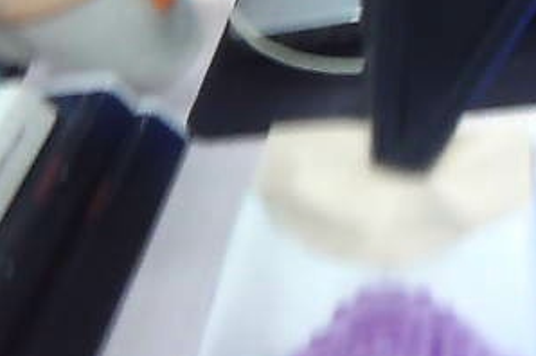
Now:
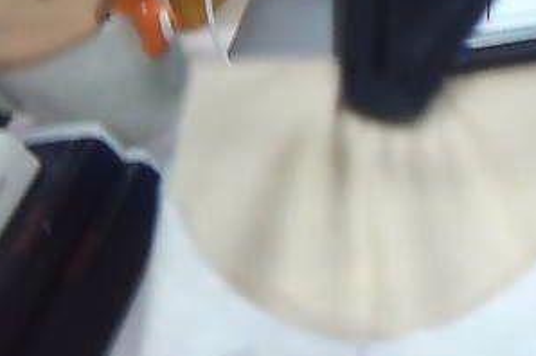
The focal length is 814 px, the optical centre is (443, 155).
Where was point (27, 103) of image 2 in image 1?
[42, 52]
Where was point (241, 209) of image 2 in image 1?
moved
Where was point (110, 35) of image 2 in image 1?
out of view
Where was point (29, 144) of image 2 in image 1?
[45, 97]
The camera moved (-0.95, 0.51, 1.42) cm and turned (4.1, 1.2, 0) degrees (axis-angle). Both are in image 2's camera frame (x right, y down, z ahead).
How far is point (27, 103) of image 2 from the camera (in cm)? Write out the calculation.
Same point in image 1: (42, 52)
Lens distortion: small
Corrected for the turn = (42, 52) rotated by (-4.1, -1.2, 0) degrees = (23, 110)
Disparity in y = 110 - 103 = 7 px, too small to triangulate
Depth ~ 39.8 cm
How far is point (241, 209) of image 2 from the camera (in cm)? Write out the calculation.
Same point in image 1: it moved, so can't triangulate
Depth ~ 9.4 cm
